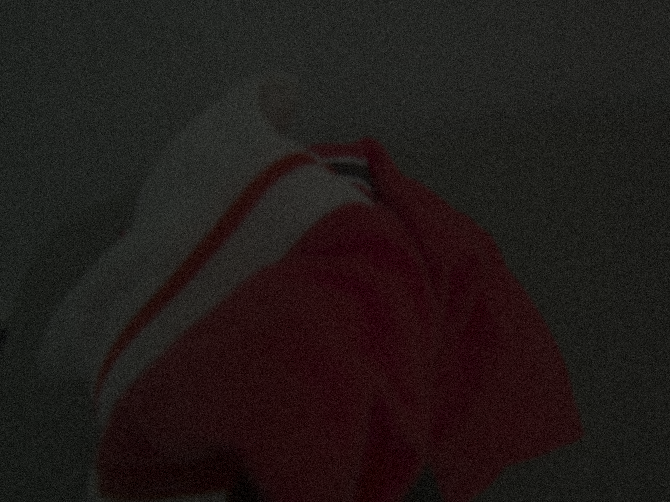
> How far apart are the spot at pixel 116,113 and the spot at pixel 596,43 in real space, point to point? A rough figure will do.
51 centimetres
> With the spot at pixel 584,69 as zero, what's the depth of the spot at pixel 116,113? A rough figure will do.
-9 centimetres
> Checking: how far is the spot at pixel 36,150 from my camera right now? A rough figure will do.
30 centimetres
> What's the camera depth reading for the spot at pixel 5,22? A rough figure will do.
25 centimetres
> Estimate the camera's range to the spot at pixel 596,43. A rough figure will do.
38 centimetres
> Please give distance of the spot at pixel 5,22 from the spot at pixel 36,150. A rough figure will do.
10 centimetres
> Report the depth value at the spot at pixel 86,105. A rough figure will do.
29 centimetres
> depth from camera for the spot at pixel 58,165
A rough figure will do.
32 centimetres
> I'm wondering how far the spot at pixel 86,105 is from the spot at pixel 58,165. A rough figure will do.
7 centimetres
